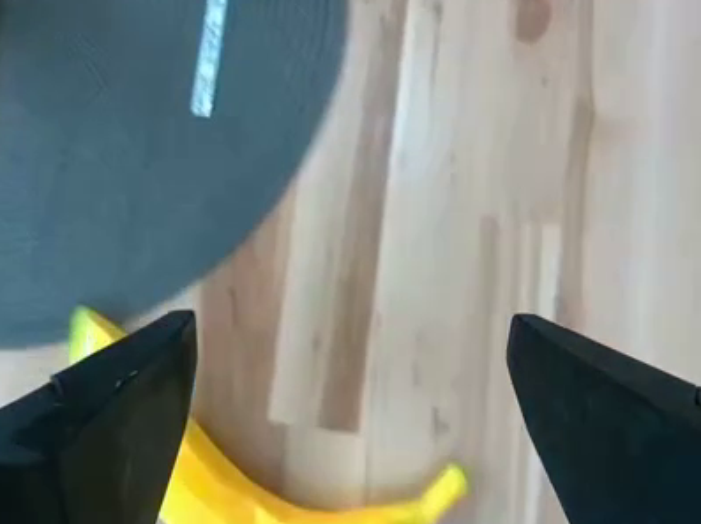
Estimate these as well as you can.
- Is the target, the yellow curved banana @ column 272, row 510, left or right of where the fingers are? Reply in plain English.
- To line up with the yellow curved banana @ column 272, row 510, the gripper must shift left.
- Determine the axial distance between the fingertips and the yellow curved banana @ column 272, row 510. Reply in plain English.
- The axial distance from the jaws to the yellow curved banana @ column 272, row 510 is 0.096 m.
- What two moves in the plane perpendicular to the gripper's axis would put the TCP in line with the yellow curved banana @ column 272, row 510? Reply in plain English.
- The alignment correction needed for the yellow curved banana @ column 272, row 510 in the gripper's frame is 0.028 m left and 0.138 m down.
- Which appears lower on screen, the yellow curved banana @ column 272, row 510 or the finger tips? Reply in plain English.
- The yellow curved banana @ column 272, row 510 is lower in the photo.
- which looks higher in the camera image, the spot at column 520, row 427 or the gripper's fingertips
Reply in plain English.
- The gripper's fingertips are higher in the camera image.
